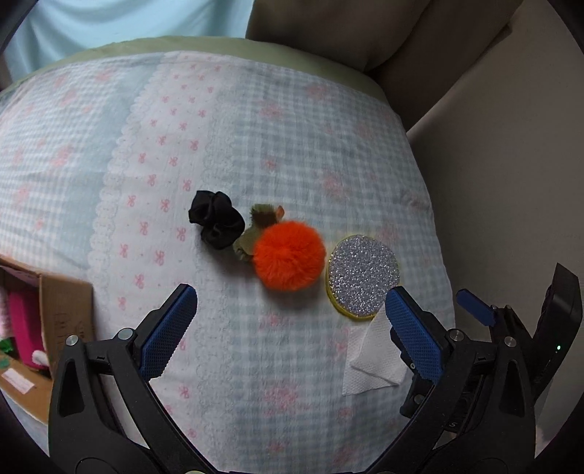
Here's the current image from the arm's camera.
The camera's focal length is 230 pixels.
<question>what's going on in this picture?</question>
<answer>a black gripper is held over a patterned cloth with a few small soft-looking items on it, and there's an open cardboard box off to the left.</answer>
<question>The folded white tissue located at column 372, row 359 is how far from the camera?</question>
<answer>23.1 centimeters</answer>
<question>Camera-wise, the olive scrunchie located at column 252, row 239 or the checked bedspread located at column 292, row 146, which is closer?</question>
<answer>the olive scrunchie</answer>
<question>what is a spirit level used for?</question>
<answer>it's used to check whether a surface is perfectly horizontal or vertical.</answer>
<question>From the camera's point of view, is the orange pompom located at column 289, row 255 or the round glitter sponge located at column 361, row 277 farther away?</question>
<answer>the round glitter sponge</answer>
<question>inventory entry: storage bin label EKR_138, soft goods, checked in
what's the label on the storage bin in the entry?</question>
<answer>the storage bin label is EKR_138.</answer>
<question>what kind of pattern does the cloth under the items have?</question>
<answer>it has pale checks with small pink flower-like prints.</answer>
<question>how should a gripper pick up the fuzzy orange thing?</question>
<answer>gently, with a light squeeze around its middle</answer>
<question>distance between the checked bedspread located at column 292, row 146 and the round glitter sponge located at column 361, row 277?</question>
<answer>20.4 centimeters</answer>
